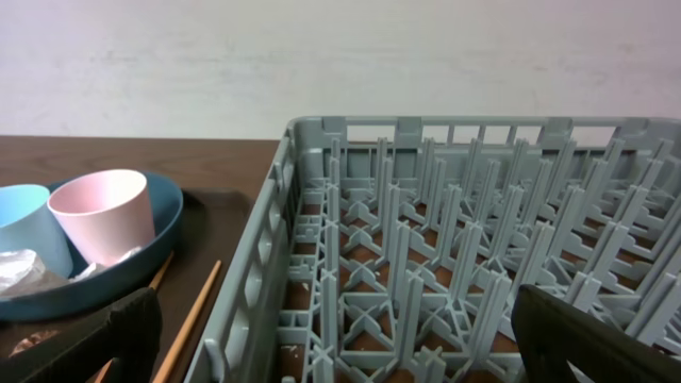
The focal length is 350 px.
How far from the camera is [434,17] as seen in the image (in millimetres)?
505

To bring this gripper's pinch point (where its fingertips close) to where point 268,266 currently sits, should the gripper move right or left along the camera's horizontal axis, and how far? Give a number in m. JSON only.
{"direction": "left", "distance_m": 0.050}

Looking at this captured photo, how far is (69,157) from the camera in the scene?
1.856ft

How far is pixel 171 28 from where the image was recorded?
535 millimetres

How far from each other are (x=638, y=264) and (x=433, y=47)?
37.9 cm

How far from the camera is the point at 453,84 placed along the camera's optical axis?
55.2 centimetres

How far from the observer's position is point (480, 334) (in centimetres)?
23.6

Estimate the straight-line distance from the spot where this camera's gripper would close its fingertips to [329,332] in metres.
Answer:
0.154

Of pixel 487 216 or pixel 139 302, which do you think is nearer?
pixel 139 302

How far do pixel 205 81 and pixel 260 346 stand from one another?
1.590 ft

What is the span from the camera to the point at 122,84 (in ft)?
1.924

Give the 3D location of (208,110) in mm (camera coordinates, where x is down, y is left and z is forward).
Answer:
(-139, 226, 601)

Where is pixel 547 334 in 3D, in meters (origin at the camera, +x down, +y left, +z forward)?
(0.032, -0.047, 0.076)

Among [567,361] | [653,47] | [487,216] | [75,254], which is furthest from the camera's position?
[653,47]

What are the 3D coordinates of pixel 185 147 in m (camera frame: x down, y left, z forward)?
(-0.074, 0.263, 0.598)

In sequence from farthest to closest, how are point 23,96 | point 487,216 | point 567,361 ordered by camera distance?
point 23,96 > point 487,216 > point 567,361

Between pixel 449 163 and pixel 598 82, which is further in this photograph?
pixel 598 82

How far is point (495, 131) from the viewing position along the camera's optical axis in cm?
53.8

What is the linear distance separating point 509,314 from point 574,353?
24.4cm

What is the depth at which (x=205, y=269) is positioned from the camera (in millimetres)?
337

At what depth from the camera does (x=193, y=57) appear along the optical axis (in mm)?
557

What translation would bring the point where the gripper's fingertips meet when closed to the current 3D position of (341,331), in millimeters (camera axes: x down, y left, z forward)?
(74, -3, 170)

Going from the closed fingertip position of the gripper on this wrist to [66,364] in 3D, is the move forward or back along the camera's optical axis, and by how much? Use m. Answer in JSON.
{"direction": "back", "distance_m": 0.032}

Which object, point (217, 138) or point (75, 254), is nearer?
point (75, 254)

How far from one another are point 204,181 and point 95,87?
301 millimetres

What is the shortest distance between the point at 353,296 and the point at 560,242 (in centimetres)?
20.4

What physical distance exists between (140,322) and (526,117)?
45.2cm
